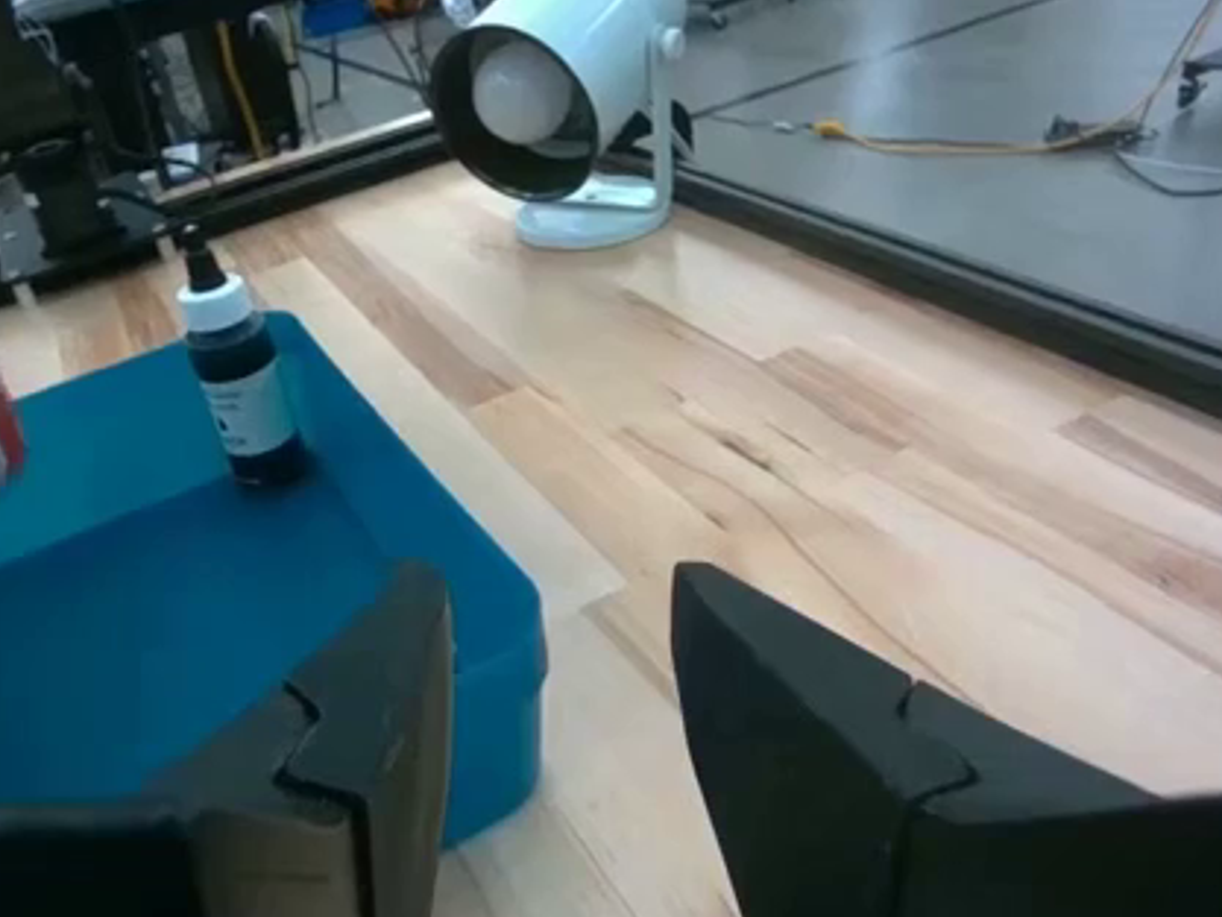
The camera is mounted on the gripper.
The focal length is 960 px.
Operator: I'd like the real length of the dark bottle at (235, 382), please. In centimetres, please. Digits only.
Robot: 12
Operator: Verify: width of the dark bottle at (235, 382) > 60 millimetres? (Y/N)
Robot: N
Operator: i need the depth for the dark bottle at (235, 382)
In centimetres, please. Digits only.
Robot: 40
